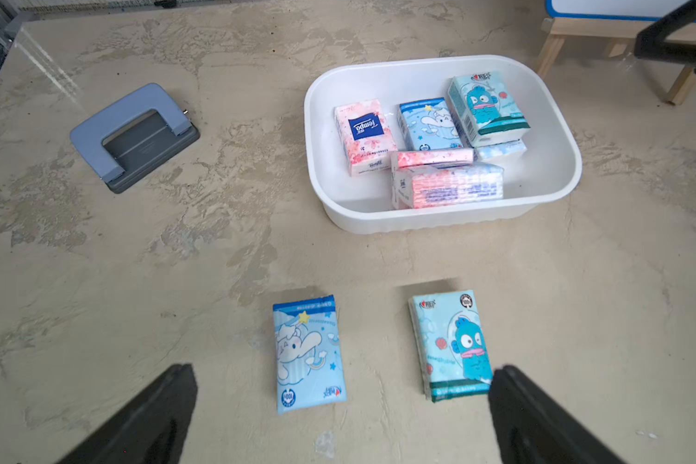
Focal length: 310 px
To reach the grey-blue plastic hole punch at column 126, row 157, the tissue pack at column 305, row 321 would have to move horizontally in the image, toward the left.
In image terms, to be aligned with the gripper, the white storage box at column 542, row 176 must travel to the left.
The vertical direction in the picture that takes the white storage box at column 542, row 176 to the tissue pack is down.
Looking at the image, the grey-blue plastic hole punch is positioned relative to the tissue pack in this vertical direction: up.
